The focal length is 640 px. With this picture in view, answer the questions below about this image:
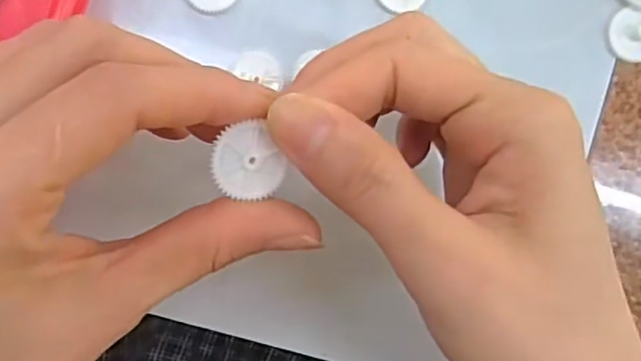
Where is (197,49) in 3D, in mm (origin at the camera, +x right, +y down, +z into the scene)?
(-46, -49, 235)

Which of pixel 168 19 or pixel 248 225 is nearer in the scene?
pixel 248 225

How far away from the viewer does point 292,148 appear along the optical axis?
162 millimetres

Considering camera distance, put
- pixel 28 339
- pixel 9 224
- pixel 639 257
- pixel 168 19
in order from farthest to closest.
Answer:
pixel 639 257 → pixel 168 19 → pixel 28 339 → pixel 9 224

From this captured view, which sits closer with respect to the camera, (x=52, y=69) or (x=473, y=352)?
(x=52, y=69)

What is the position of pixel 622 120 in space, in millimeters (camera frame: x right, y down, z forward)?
(121, -24, 269)

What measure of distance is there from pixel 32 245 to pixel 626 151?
23.0cm

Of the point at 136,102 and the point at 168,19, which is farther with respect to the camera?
the point at 168,19

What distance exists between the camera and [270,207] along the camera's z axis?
16.7cm

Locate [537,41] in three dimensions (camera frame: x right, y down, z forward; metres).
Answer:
(0.085, -0.055, 0.259)

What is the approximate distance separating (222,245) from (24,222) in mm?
50

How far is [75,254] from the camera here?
5.96 inches

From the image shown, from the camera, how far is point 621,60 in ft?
0.88

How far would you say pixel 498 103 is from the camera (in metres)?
0.17

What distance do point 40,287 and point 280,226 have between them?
60 mm

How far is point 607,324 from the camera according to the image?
6.44 inches

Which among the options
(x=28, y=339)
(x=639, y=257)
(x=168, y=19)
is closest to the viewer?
(x=28, y=339)

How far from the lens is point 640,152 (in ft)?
0.89

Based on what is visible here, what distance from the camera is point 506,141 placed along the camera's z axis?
166 mm

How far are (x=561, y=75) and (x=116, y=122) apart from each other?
0.19 meters

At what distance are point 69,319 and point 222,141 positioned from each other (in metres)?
0.06

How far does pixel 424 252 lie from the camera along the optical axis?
156mm

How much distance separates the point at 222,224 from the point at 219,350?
0.714 feet
